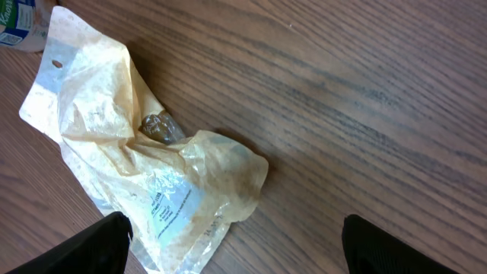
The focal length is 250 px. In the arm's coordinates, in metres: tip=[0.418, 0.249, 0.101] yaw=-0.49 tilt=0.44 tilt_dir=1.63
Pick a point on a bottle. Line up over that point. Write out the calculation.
Bottle: pixel (24, 14)
Going straight down, the gripper lands at: (273, 172)
Offset right in the image ≈ -0.214 m
Offset up in the image ≈ 0.132 m
Image right, in the arm's axes = (cos(yaw), sin(yaw)) = (cos(-0.49), sin(-0.49)) = (0.882, -0.471)
Image up, in the arm's axes = (-sin(yaw), cos(yaw)) = (0.471, 0.882)
Move = offset right × image right + offset up × image up = -0.214 × (0.882, -0.471) + 0.132 × (0.471, 0.882) = (-0.127, 0.217) m
New position = tip + move = (0.418, 0.249) + (-0.127, 0.217) = (0.291, 0.466) m
Length of the move = √((-0.127)² + 0.217²) = 0.251 m
Lined up to begin with (within 0.02 m)? 0.251 ≥ 0.02, so no
